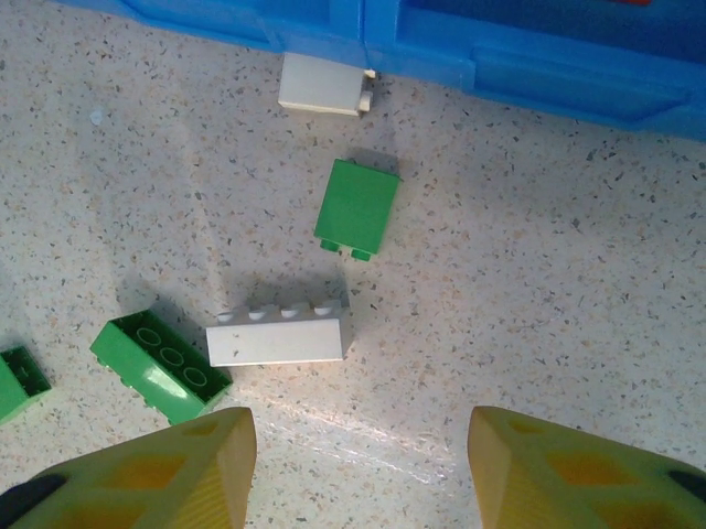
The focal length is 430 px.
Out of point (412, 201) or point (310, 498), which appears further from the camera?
point (310, 498)

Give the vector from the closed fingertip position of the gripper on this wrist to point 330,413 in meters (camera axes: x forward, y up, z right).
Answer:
(0.135, -0.042, -0.014)

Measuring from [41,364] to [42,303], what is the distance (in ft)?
0.119

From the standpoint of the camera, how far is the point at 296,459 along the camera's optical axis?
233 mm

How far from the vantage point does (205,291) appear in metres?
0.233

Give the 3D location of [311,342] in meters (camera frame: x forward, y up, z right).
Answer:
(0.193, -0.033, -0.019)

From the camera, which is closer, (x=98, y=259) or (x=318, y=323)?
(x=318, y=323)

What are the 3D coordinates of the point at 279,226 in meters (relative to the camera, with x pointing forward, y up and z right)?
(0.224, 0.022, -0.039)

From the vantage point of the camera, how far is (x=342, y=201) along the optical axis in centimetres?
20.2

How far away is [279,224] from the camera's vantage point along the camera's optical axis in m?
0.223

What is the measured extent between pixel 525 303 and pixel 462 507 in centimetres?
11.1

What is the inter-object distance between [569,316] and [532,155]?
0.079 metres

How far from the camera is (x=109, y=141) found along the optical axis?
0.233 meters

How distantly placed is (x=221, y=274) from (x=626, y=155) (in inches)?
8.14

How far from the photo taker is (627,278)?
0.202 m

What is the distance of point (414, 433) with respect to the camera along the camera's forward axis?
0.223 metres

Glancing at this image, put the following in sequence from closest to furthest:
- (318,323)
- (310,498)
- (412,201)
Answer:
(318,323), (412,201), (310,498)

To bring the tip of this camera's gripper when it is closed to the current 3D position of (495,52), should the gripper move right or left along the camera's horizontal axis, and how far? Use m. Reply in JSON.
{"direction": "right", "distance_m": 0.048}

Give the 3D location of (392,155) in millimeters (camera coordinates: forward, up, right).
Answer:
(212, 56, 18)

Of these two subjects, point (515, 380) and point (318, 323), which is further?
point (515, 380)

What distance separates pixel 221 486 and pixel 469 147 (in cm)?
18.2

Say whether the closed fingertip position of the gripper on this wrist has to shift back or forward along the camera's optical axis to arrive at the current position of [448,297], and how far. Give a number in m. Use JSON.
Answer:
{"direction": "forward", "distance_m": 0.121}

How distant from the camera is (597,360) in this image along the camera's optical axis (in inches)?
8.13

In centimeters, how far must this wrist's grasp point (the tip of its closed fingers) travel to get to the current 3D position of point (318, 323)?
10.1

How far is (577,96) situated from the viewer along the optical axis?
163mm

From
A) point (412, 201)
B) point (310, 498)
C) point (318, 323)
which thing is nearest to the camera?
point (318, 323)

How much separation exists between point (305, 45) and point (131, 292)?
0.525ft
